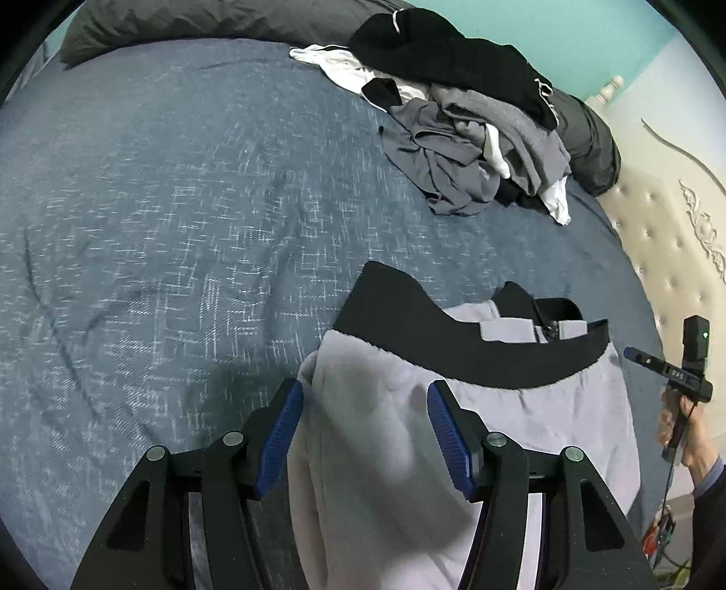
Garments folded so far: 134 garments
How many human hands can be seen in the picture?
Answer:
One human hand can be seen.
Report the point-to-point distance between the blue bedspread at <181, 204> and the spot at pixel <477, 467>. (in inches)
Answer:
Approximately 8.2 inches.
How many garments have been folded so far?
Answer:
134 garments
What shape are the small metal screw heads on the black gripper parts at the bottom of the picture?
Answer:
The screw heads are round.
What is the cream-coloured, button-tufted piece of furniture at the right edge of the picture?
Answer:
A bed headboard
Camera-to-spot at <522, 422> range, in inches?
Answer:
About 6.4 inches from the camera.
